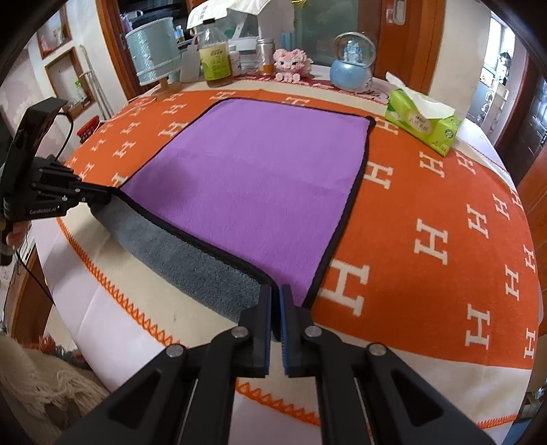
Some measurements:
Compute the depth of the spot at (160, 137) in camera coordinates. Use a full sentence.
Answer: Seen from the camera, the spot at (160, 137) lies at a depth of 0.312m.
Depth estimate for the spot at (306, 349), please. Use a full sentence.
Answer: The z-distance from the camera to the spot at (306, 349) is 0.071m.
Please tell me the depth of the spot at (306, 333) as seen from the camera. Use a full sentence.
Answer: In this image, the depth of the spot at (306, 333) is roughly 0.076m.
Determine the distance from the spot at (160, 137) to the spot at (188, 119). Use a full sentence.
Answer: The vector from the spot at (160, 137) to the spot at (188, 119) has a length of 0.066m.
